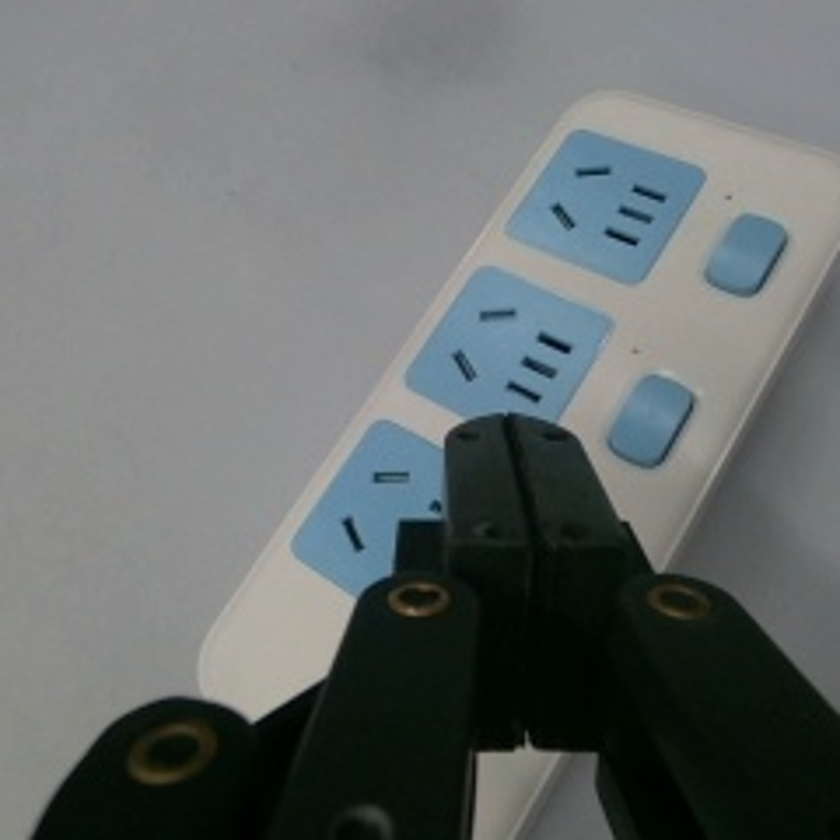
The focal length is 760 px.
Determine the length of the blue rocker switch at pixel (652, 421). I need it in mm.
I'd say 18 mm.
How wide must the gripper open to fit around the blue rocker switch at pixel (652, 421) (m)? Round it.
That'd be about 0.01 m.
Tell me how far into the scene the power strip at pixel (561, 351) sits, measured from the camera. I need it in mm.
Roughly 157 mm.
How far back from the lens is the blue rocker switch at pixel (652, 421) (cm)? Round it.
Looks like 15 cm.
